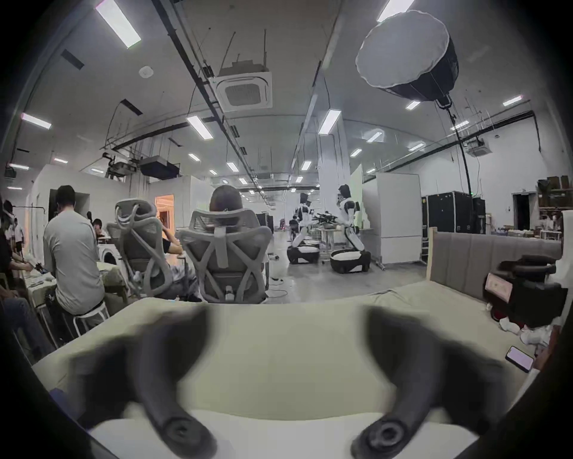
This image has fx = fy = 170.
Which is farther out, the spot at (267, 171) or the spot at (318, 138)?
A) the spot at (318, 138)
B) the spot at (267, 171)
B
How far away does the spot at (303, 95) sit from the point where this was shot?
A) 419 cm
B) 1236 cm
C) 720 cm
A
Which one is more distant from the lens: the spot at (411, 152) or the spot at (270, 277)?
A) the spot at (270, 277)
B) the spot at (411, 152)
B
